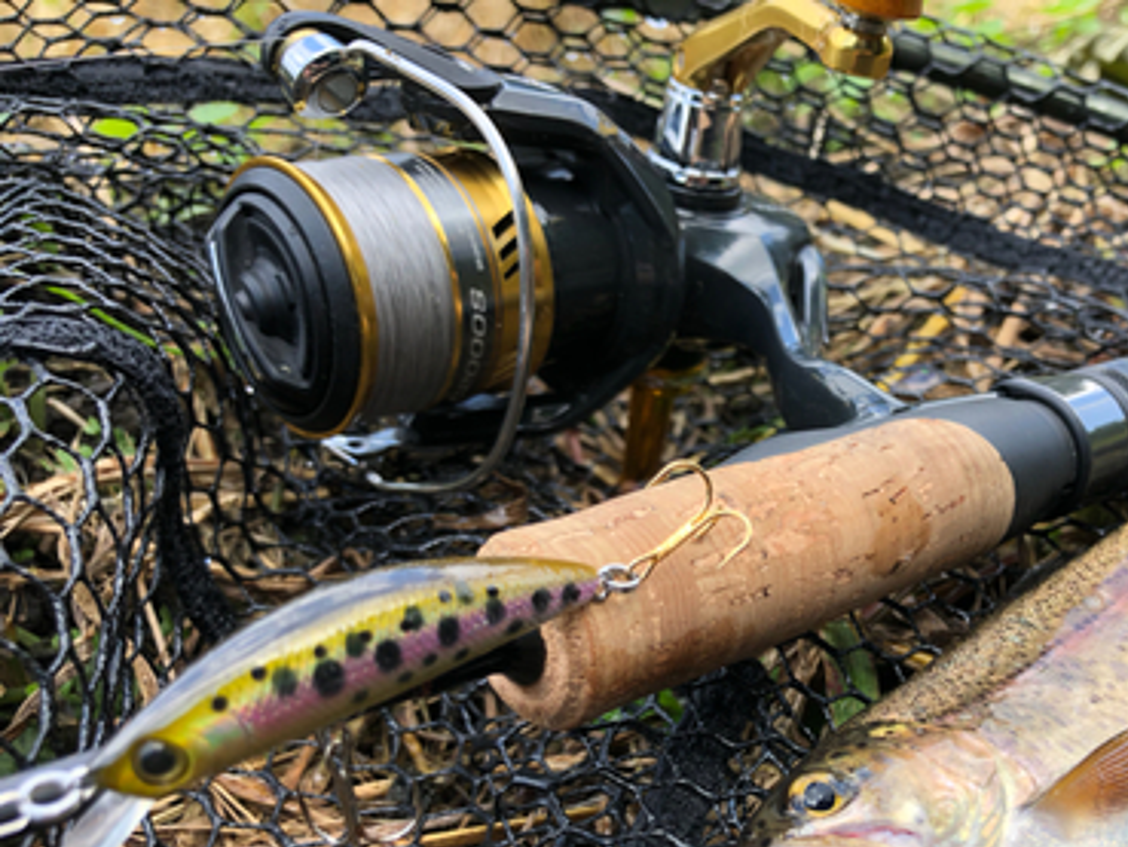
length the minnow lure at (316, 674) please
2.0 inches
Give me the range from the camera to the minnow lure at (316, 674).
5.6 inches
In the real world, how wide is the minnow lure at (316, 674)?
0.4 inches
